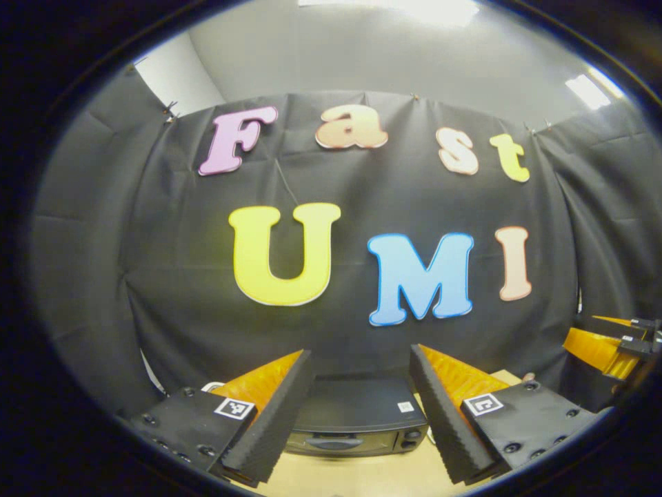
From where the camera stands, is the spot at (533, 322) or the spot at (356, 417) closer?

spot at (356, 417)

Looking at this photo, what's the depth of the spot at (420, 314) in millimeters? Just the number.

667

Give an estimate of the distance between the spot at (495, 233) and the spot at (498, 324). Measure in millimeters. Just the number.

418

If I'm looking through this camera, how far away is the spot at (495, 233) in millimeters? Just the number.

683

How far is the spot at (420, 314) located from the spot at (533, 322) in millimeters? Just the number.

610

